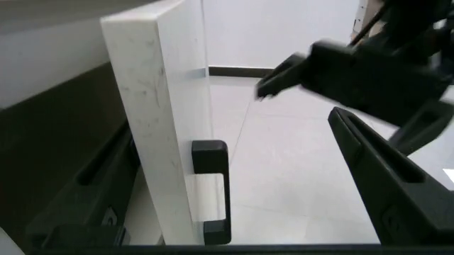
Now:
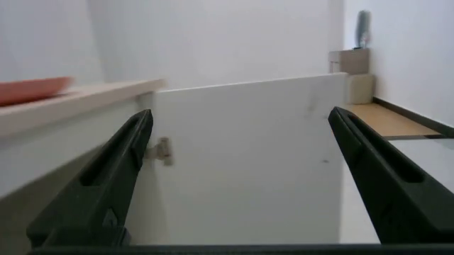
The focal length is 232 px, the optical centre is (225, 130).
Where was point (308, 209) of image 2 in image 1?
hidden
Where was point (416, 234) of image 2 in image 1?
on the gripper
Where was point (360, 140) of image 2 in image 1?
on the gripper
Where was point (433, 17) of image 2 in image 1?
out of view
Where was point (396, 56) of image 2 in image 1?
out of view
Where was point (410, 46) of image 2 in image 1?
out of view
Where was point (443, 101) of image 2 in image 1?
out of view
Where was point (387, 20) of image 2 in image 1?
out of view
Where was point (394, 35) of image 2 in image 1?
out of view
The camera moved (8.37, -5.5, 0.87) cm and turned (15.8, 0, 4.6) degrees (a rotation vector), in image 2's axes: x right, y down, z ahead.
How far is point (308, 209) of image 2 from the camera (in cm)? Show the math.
Match in image 1: hidden, so can't triangulate
Depth by eye ≈ 48.7 cm
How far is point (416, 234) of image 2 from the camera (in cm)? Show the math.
Match in image 1: it moves with the camera, so can't triangulate
Depth by eye ≈ 7.2 cm
